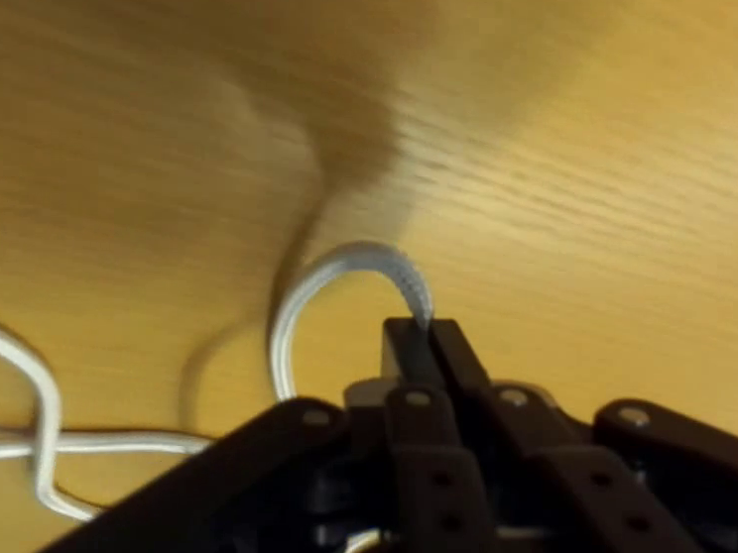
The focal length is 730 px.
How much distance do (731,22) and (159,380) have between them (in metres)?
0.180

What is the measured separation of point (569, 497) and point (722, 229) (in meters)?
0.157

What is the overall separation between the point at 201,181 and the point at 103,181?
0.022 m

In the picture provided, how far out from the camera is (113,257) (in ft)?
0.589

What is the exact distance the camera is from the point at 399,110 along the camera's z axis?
0.163m

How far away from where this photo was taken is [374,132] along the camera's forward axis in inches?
6.56

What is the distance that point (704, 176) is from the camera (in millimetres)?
206

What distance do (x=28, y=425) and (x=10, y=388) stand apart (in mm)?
23

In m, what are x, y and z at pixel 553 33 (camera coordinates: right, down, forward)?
(0.038, -0.051, 0.157)

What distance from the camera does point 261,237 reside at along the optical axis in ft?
0.609

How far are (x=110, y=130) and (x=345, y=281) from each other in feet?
0.269

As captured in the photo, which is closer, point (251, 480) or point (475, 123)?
point (251, 480)

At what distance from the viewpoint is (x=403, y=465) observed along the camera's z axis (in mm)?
102

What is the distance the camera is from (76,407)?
0.752ft

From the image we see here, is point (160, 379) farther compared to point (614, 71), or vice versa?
point (160, 379)

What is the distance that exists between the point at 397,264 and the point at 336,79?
0.046m

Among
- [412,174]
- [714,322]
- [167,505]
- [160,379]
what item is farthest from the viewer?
[714,322]

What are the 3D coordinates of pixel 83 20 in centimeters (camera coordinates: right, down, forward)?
(-5.3, -4.8, 12.9)

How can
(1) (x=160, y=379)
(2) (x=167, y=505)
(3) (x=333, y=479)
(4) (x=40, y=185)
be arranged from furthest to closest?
(1) (x=160, y=379)
(4) (x=40, y=185)
(3) (x=333, y=479)
(2) (x=167, y=505)

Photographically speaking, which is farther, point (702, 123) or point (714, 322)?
point (714, 322)

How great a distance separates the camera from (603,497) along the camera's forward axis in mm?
98

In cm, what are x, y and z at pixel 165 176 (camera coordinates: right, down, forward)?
(-4.7, -2.3, 16.3)

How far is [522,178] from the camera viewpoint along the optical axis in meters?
0.190
